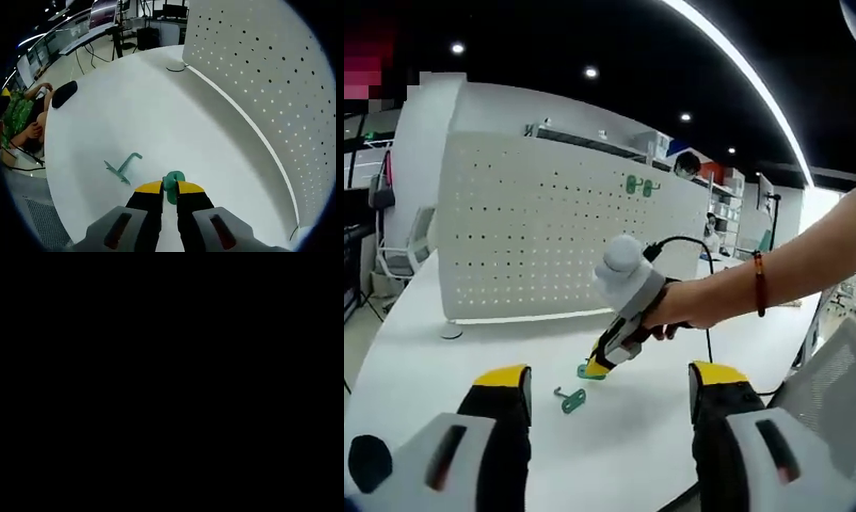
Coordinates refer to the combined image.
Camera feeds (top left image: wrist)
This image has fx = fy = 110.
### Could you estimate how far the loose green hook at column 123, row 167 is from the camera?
Somewhere near 12.9cm.

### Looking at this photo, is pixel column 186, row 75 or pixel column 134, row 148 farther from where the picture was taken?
Pixel column 186, row 75 sits farther back.

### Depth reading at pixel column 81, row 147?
14.3cm from the camera.

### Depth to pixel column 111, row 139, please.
That's 15.6cm.

